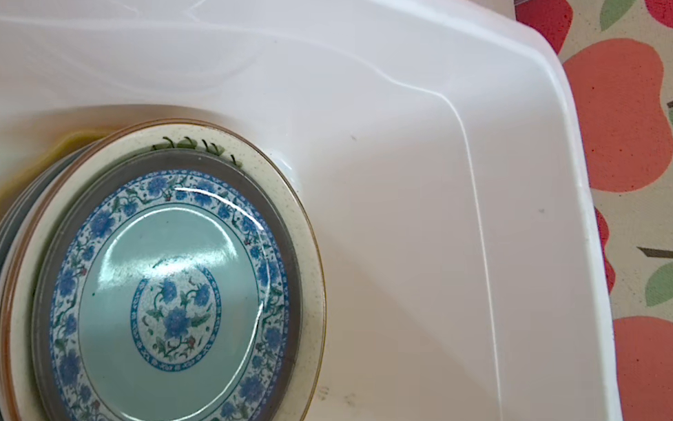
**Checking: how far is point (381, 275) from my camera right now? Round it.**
33 cm

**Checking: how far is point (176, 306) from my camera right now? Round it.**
23 cm

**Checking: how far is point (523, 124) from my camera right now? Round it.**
27 cm

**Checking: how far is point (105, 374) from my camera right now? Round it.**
19 cm

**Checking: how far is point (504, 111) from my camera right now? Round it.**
27 cm

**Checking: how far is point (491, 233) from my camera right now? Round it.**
29 cm

